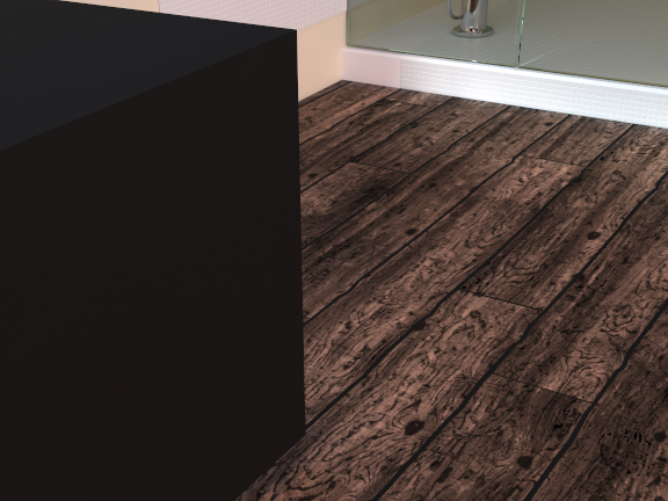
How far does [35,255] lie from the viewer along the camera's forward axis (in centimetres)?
116

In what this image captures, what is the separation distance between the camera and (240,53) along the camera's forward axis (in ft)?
4.65

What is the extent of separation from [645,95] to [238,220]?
2257 mm

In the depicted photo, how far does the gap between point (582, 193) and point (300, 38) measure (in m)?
1.22

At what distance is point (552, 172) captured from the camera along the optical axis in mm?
3096

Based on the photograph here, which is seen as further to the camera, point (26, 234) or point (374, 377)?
point (374, 377)

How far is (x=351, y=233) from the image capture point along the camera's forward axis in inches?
107

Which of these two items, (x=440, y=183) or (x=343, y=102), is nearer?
(x=440, y=183)

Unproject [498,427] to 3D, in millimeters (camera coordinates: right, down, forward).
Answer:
(305, 331, 1959)

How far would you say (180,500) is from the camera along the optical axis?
161 centimetres

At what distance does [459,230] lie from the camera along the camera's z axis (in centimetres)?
273

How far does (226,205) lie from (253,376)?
345mm

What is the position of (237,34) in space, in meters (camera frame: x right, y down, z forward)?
(-0.14, -0.32, 1.51)

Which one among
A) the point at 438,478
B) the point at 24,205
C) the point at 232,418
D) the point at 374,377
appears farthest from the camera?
the point at 374,377

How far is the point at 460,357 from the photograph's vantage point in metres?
2.17

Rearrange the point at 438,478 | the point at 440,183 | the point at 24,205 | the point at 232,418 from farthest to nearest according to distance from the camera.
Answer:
1. the point at 440,183
2. the point at 438,478
3. the point at 232,418
4. the point at 24,205

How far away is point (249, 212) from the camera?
60.8 inches

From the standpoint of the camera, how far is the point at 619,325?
229 centimetres

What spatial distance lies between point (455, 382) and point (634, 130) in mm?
1645

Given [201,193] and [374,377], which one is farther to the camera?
[374,377]

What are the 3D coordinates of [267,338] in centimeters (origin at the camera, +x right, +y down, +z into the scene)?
(-11, 14, 170)

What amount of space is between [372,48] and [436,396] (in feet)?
6.94

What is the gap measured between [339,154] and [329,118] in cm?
35
